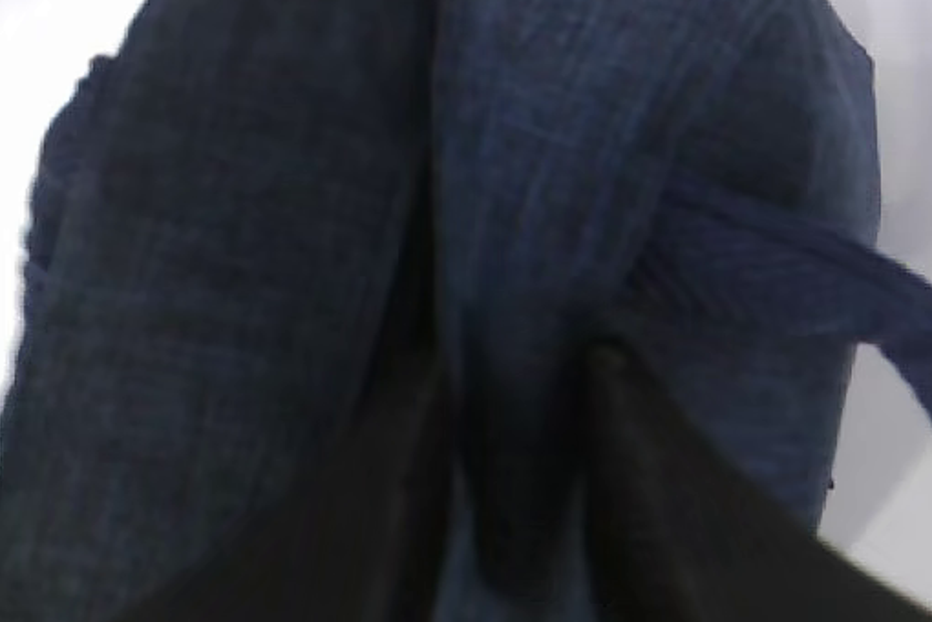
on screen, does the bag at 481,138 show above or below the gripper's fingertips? above
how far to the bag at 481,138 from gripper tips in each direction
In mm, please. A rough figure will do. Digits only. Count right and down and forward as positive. (-3, -37, 2)
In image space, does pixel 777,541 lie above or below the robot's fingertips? below
